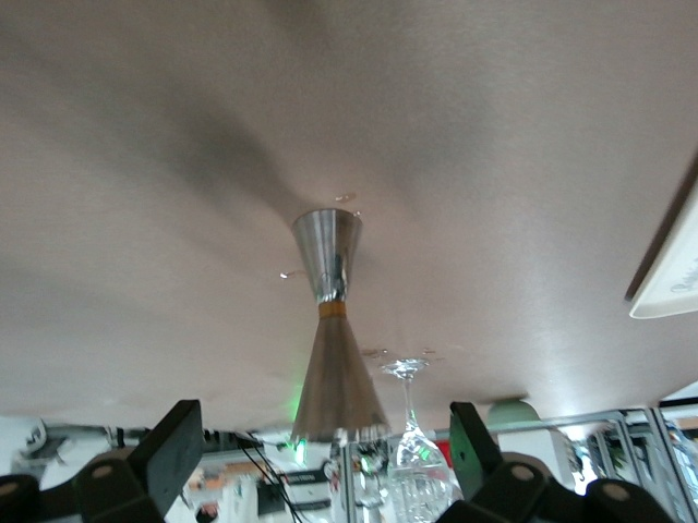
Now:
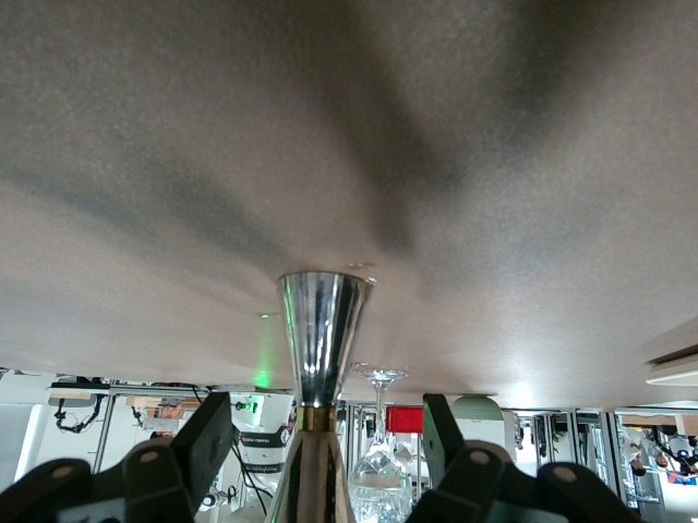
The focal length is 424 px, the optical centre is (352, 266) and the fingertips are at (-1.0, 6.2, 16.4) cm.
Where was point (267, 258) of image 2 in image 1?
[282, 201]
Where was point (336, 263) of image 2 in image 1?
[330, 197]
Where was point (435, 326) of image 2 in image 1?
[437, 276]
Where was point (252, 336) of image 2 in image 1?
[280, 319]
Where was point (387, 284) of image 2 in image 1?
[373, 218]
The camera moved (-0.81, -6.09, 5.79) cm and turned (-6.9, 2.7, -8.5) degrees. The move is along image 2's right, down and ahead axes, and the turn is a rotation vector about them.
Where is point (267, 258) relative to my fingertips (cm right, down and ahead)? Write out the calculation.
Same point in image 1: (282, 201)
Lens distortion: small
Corrected for the turn = (282, 201) rotated by (6.9, -2.7, 8.5) degrees = (274, 135)
Disparity in y = 135 − 258 = -123 px
Pixels from centre = 135 − 266 = -131 px
Depth = (focal length × move down − pixels from centre × move ahead) ÷ disparity = (424 × (-6.09) − (-131) × 5.79) ÷ (-123) = (-2582.16 − (-758.49)) ÷ (-123) = -1823.67 ÷ (-123) = 14.8 cm
Right of the camera = (x − centre x) × depth ÷ focal length = (267 − 352) × 14.8 ÷ 424 = -3.0 cm
Down from the camera = (y − centre y) × depth ÷ focal length = (258 − 266) × 14.8 ÷ 424 = -0.3 cm
From the fingertips = (right, down, depth) − fingertips = (-3.0, -0.3, 14.8) − (-1.0, 6.2, 16.4) = (-2.0, -6.5, -1.6) cm
Would closing now pinch that exact spot? no
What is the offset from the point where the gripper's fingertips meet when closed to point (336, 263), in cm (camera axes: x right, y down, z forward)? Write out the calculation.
Same point in image 1: (330, 197)
Lens distortion: small
Corrected for the turn = (330, 197) rotated by (6.9, -2.7, 8.5) degrees = (324, 139)
Disparity in y = 139 − 263 = -124 px
Pixels from centre = 139 − 266 = -127 px
Depth = (focal length × move down − pixels from centre × move ahead) ÷ disparity = (424 × (-6.09) − (-127) × 5.79) ÷ (-124) = (-2582.16 − (-735.33)) ÷ (-124) = -1846.83 ÷ (-124) = 14.9 cm
Right of the camera = (x − centre x) × depth ÷ focal length = (336 − 352) × 14.9 ÷ 424 = -0.6 cm
Down from the camera = (y − centre y) × depth ÷ focal length = (263 − 266) × 14.9 ÷ 424 = -0.1 cm
From the fingertips = (right, down, depth) − fingertips = (-0.6, -0.1, 14.9) − (-1.0, 6.2, 16.4) = (0.4, -6.3, -1.5) cm
Would closing now pinch that exact spot? no
